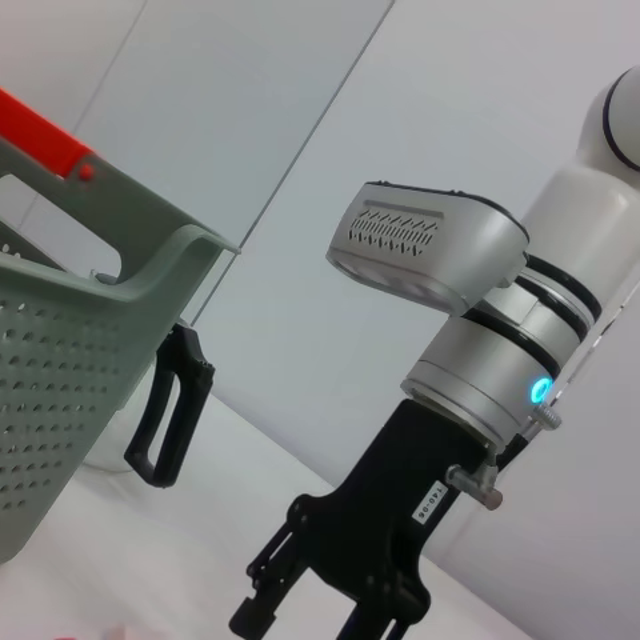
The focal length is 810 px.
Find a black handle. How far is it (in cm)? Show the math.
Location: (179, 354)
Opposite edges: (148, 483), (195, 333)
Size in pixels = sqrt((195 - 148)^2 + (483 - 333)^2) = 157 px
Actual size ≈ 10.7 cm
Distance = focal length * actual size / size in pixels = 810 * 10.7 / 157 = 55.2 cm
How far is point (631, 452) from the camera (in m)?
0.816
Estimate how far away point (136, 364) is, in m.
0.368
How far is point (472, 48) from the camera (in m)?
0.880
